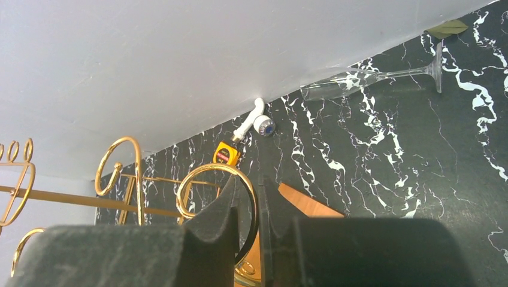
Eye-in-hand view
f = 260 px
* **tool tip to the tape measure at (226, 155) along axis (cm):** 26.8
* **the tape measure at (226, 155) lateral side:** left
